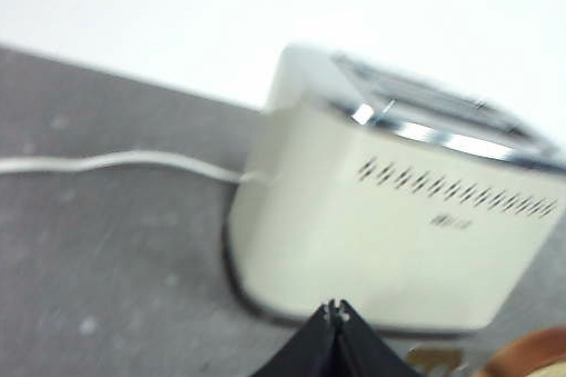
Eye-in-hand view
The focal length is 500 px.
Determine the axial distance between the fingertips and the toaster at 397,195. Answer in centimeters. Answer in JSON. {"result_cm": 20.1}
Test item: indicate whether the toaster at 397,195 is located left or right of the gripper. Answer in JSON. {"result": "right"}
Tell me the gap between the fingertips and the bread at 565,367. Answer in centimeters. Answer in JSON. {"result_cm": 15.4}
